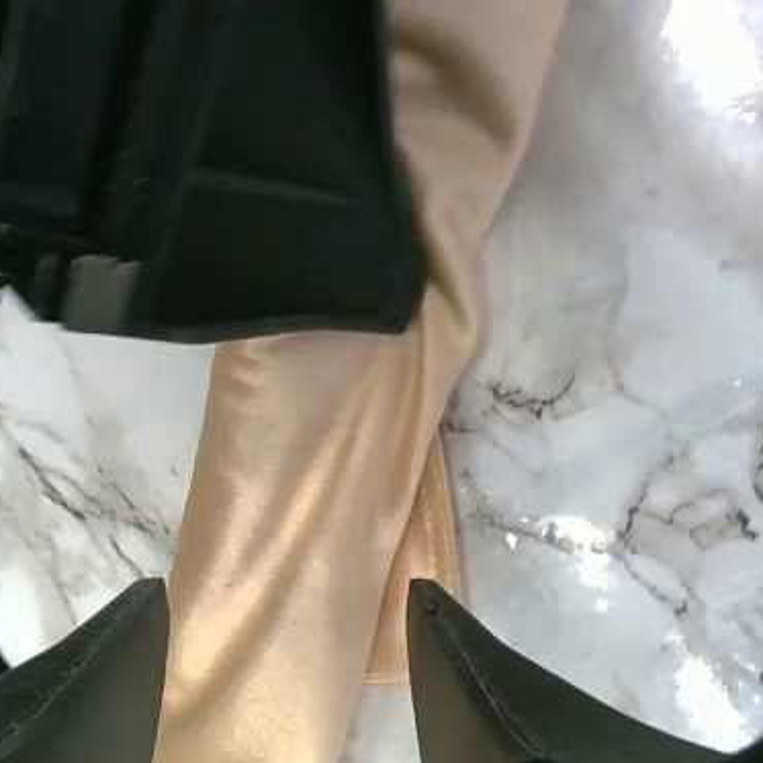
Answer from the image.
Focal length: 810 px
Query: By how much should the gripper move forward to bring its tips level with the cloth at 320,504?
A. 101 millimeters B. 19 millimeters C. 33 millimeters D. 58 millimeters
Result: C. 33 millimeters
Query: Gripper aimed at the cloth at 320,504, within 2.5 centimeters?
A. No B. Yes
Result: B. Yes
